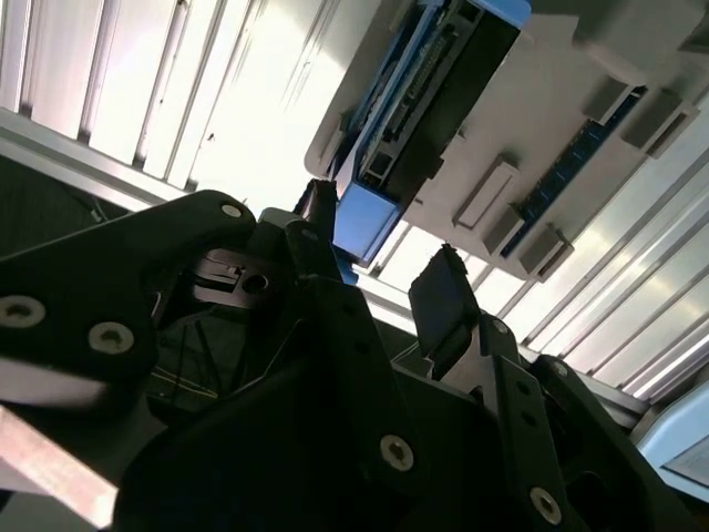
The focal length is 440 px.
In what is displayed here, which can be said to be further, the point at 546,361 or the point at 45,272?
the point at 546,361

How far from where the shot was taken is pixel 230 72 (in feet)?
0.945

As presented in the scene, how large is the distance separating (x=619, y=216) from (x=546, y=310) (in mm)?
98

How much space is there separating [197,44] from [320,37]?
79mm

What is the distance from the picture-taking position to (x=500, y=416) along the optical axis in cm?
8.3

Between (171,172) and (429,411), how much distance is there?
0.980ft

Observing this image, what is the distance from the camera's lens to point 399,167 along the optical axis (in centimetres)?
15.9

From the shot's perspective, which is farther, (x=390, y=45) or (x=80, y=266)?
(x=390, y=45)

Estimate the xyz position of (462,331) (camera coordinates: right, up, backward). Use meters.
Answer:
(0.030, -0.019, -0.120)

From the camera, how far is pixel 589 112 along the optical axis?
0.283 meters

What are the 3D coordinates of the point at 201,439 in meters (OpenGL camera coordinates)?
(-0.021, -0.025, -0.061)

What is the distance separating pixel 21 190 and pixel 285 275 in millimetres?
1456

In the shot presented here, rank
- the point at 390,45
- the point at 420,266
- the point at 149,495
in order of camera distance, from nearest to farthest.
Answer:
1. the point at 149,495
2. the point at 390,45
3. the point at 420,266

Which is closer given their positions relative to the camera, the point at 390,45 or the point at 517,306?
the point at 390,45

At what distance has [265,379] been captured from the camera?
76mm

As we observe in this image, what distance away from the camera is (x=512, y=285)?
37.2 centimetres

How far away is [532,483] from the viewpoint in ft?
0.228

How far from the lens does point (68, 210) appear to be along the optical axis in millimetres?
1243

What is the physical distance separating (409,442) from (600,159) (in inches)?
12.12

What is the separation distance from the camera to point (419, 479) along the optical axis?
0.061m

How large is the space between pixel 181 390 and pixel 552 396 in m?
1.602

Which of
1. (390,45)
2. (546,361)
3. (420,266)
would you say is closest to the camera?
(546,361)

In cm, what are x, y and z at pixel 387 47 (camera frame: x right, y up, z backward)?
(2.2, 13.6, -27.4)
